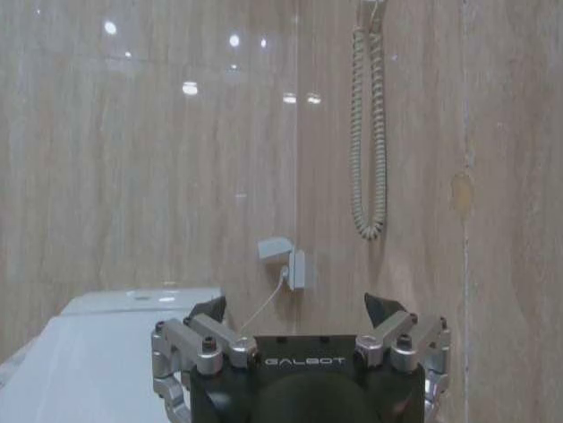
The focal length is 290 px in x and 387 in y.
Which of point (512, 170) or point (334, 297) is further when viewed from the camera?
point (334, 297)

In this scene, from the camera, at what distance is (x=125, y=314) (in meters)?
0.663

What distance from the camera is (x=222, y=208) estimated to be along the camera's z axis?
1014 mm

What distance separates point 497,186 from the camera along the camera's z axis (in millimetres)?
267

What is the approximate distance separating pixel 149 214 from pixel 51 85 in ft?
1.456

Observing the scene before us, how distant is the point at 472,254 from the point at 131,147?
1002mm

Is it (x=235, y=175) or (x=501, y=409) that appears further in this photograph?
(x=235, y=175)

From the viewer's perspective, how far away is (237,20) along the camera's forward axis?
3.510ft

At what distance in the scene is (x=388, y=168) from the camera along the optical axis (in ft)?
1.458

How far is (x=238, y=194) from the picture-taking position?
102.5 cm

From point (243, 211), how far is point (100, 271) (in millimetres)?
480

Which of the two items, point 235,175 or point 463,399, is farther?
point 235,175

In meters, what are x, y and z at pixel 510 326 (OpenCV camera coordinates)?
(0.201, 0.075, 0.247)

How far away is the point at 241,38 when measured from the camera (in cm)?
106.8

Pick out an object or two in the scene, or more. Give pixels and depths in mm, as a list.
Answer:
- wall socket (298, 271): 944 mm

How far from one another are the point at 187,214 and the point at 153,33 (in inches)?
19.28

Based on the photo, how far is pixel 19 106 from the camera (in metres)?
0.935

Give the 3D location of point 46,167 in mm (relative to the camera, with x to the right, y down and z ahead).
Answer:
(-750, -106, 934)
